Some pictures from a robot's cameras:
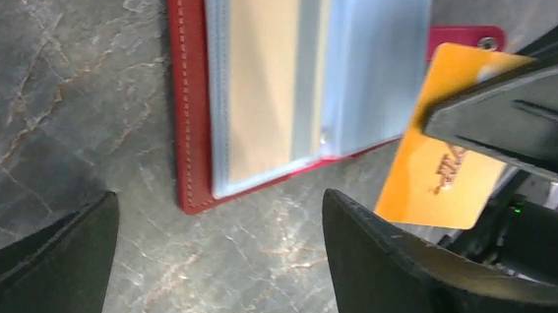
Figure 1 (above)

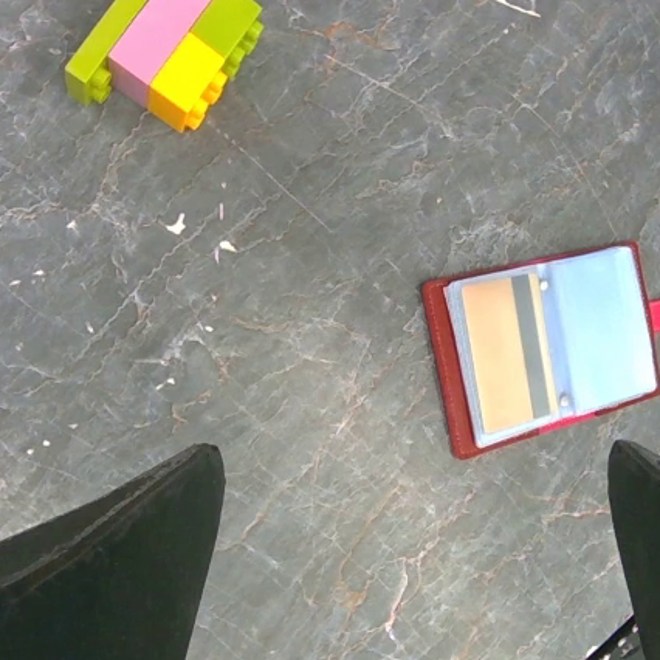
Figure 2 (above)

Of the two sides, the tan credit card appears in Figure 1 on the right.
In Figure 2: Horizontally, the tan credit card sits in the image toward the right.
